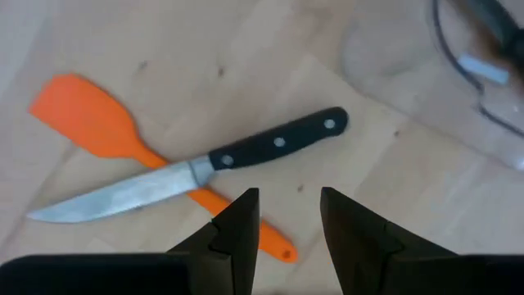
Horizontally in the camera view, the space between the orange spatula located at (x=90, y=123) and the black-handled steel knife located at (x=278, y=143) lies on which side of the black-handled steel knife located at (x=278, y=143), left or right?
Left.
If someone at the camera is told to take the rightmost of the two, which do they pick, the black-handled steel knife located at (x=278, y=143) or the orange spatula located at (x=90, y=123)?
The black-handled steel knife.
